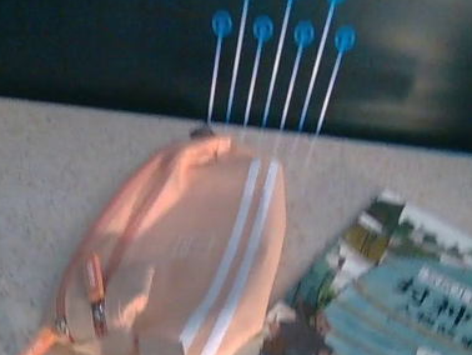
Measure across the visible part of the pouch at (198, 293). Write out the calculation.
True size: about 12.4 cm
Endpoints: (84, 233), (262, 327)
Apparent size = sqrt((262 - 84)^2 + (327 - 233)^2) = 201 px
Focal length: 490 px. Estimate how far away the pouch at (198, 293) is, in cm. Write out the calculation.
Depth = focal length * true size / apparent size = 490 * 12.4 / 201 = 30.2 cm
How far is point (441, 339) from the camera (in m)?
0.291
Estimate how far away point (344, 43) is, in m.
0.432
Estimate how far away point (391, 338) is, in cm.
29.0
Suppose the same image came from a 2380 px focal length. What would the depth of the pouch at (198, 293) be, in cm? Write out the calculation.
Depth = focal length * true size / apparent size = 2380 * 12.4 / 201 = 146.8 cm
